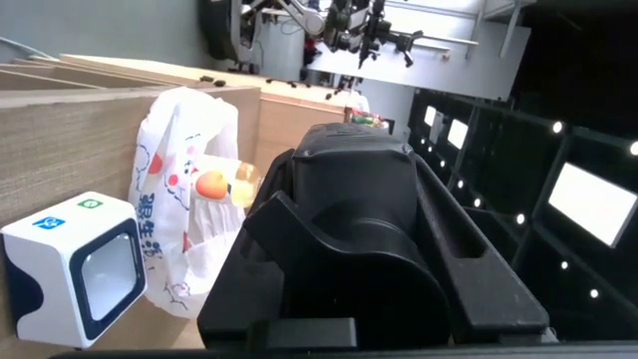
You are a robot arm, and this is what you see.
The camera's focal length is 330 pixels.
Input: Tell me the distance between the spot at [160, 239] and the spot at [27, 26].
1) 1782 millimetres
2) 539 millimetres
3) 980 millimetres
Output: 3) 980 millimetres
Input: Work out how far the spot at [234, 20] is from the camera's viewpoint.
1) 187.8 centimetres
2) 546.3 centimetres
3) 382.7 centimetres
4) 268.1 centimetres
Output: 1) 187.8 centimetres
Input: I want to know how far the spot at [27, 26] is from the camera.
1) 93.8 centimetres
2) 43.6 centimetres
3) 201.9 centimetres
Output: 1) 93.8 centimetres
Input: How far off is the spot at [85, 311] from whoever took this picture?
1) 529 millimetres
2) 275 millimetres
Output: 2) 275 millimetres
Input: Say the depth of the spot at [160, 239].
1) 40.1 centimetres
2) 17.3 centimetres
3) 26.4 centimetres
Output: 1) 40.1 centimetres
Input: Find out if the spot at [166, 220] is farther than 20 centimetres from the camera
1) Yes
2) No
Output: 1) Yes
